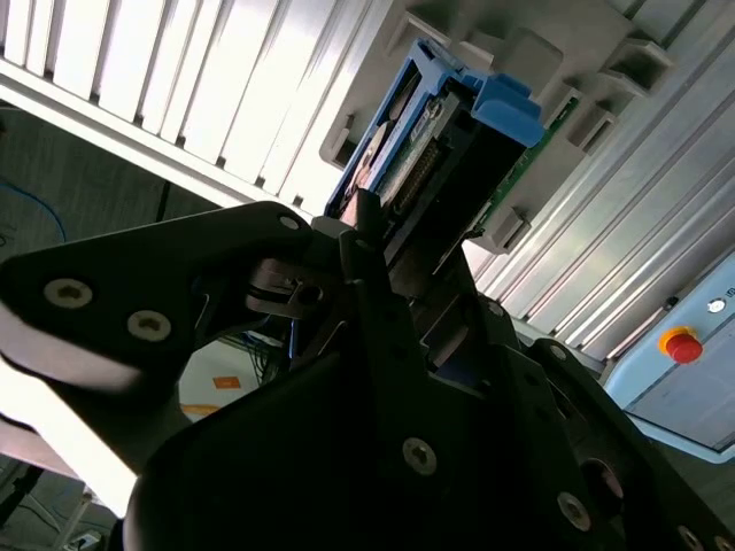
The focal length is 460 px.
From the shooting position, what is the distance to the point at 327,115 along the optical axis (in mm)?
398

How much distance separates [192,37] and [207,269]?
0.358m

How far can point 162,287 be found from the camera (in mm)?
78

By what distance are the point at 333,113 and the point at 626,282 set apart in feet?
1.126

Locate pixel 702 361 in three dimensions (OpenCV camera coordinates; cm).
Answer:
(35.6, 9.3, 47.6)

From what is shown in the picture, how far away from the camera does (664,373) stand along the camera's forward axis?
48.4 centimetres

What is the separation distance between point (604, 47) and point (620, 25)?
0.056 feet

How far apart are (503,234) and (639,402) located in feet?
0.888

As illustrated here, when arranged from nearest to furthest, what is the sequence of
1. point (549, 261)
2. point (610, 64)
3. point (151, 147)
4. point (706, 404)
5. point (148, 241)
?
point (148, 241) < point (610, 64) < point (151, 147) < point (549, 261) < point (706, 404)

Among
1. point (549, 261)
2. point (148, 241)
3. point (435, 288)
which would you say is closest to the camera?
point (148, 241)

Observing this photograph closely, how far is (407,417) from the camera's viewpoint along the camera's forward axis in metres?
0.073

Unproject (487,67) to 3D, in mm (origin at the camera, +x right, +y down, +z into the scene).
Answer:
(98, -166, 364)

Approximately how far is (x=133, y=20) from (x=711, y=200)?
531mm

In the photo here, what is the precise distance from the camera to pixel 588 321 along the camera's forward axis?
498mm

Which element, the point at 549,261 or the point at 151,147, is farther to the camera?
the point at 549,261

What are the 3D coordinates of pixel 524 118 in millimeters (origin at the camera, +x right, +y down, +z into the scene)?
(42, -41, 120)

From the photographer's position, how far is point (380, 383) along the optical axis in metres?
0.076

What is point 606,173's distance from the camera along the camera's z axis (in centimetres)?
41.1

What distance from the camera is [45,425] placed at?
0.235 feet

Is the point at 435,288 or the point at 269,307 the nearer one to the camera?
the point at 269,307

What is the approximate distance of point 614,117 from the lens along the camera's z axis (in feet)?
1.172

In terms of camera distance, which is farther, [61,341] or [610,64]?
[610,64]

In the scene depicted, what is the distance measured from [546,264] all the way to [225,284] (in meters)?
0.423
